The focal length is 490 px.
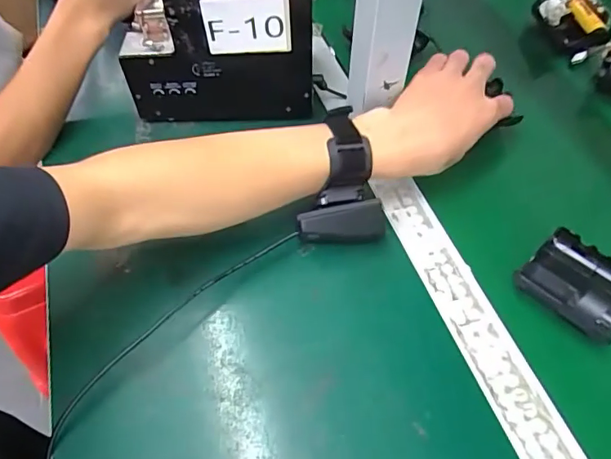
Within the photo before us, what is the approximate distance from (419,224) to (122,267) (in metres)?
0.258

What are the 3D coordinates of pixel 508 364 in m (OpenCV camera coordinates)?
(0.147, 0.099, 0.360)

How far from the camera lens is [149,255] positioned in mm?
411

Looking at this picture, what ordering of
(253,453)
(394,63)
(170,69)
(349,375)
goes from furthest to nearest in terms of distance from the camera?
(170,69) > (394,63) > (349,375) > (253,453)

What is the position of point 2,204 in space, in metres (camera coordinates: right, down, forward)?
(-0.174, -0.014, 0.268)

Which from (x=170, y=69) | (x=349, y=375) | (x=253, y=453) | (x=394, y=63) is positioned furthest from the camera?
(x=170, y=69)

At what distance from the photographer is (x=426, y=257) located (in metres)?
0.414

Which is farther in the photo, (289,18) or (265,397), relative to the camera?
(289,18)

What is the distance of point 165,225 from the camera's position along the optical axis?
346mm

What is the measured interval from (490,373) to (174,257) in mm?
265

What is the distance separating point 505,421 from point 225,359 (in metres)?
0.201

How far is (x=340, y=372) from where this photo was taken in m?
0.357

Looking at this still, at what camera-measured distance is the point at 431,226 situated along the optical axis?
43.4 centimetres

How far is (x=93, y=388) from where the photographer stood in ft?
1.101

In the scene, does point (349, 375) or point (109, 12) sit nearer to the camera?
point (349, 375)

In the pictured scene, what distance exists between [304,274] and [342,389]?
0.331ft

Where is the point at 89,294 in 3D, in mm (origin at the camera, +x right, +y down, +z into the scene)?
(-175, 53, 380)

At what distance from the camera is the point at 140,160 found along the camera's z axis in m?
0.336

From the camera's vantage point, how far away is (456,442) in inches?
12.90

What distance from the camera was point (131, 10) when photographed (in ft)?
1.598

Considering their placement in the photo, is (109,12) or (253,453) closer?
(253,453)

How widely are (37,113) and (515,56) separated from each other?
567mm

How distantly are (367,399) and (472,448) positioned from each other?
0.074 m
